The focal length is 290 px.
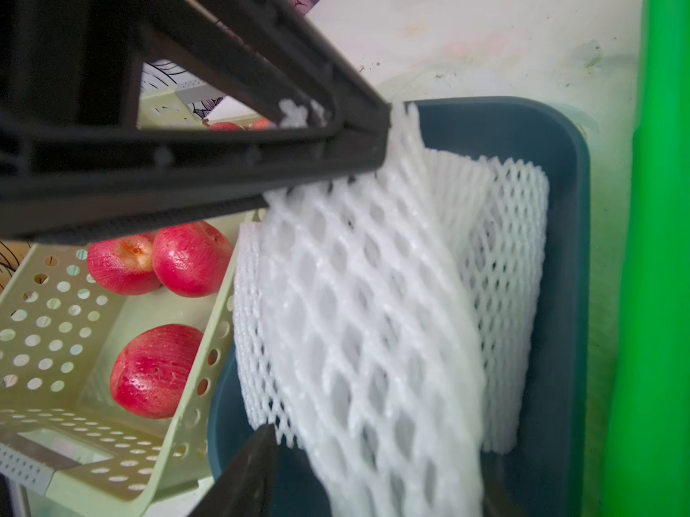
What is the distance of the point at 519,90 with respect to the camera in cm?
26.1

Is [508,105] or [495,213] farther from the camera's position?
[508,105]

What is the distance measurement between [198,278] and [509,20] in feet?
1.271

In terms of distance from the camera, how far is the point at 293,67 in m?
0.071

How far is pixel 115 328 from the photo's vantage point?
29.4 cm

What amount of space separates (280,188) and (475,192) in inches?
4.25

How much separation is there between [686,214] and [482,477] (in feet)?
0.368

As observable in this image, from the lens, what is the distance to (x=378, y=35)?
1.220ft

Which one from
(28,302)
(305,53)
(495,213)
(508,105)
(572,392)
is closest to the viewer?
(305,53)

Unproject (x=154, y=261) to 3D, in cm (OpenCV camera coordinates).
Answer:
(-14.9, 0.3, 23.4)

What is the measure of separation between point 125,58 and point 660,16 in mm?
203

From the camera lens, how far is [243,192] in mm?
65

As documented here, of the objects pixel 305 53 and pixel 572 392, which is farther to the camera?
pixel 572 392

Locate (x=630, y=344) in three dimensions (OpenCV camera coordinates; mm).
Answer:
(86, 24, 83)

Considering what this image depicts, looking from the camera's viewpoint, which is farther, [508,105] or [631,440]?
[508,105]

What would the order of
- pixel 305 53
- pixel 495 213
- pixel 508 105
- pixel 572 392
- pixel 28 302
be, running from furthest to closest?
1. pixel 28 302
2. pixel 508 105
3. pixel 495 213
4. pixel 572 392
5. pixel 305 53

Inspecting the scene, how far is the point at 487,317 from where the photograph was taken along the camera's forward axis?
136mm

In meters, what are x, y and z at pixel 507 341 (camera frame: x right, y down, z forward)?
(0.080, 0.038, 0.139)

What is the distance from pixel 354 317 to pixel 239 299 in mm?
105

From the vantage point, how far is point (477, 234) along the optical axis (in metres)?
0.139

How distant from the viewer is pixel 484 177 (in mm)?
145

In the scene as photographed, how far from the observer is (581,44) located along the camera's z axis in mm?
261
